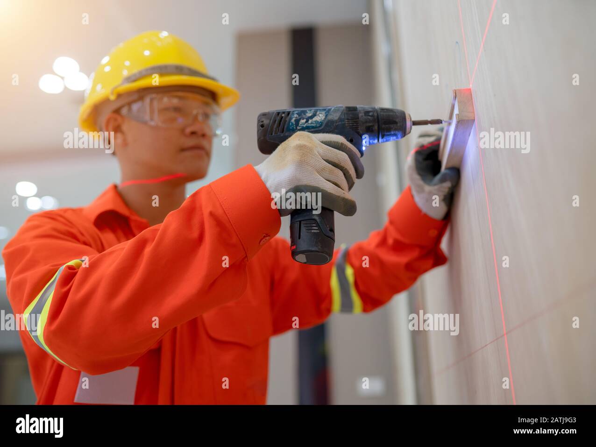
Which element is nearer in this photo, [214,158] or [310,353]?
[214,158]

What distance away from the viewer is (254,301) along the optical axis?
4.32 ft

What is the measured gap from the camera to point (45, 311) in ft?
2.66

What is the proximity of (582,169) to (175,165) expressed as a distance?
3.44ft

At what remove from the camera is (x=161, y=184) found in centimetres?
129

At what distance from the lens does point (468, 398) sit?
1.03 metres

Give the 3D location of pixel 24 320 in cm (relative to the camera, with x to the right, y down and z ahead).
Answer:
(-53, 19, 88)

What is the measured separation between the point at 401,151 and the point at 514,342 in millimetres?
1489

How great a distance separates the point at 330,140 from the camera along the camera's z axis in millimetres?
860

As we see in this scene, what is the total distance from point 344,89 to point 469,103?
7.41 feet

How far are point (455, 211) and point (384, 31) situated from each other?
5.15 ft

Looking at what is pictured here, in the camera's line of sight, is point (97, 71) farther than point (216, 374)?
Yes

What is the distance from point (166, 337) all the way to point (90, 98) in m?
0.87

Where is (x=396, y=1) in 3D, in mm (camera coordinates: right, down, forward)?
(392, -883, 1809)

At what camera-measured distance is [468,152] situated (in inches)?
37.0

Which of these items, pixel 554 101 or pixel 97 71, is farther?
pixel 97 71

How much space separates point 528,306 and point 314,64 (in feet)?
9.00

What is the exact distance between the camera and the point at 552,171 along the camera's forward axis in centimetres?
52

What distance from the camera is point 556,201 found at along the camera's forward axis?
51cm

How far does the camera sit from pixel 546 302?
547 mm

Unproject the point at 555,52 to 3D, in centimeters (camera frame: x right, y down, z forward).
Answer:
(28, -19, 50)
